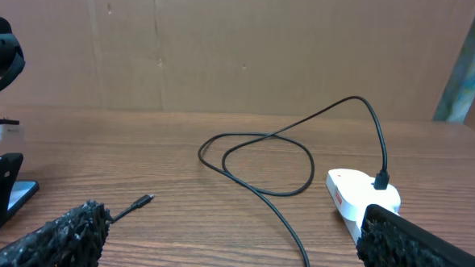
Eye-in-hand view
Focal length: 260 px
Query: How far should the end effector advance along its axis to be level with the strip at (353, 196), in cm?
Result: About 16.8 centimetres.
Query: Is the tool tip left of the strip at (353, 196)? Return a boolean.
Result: True
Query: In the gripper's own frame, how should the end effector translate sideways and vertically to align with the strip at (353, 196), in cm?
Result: Right: 13.5 centimetres, then down: 13.5 centimetres.
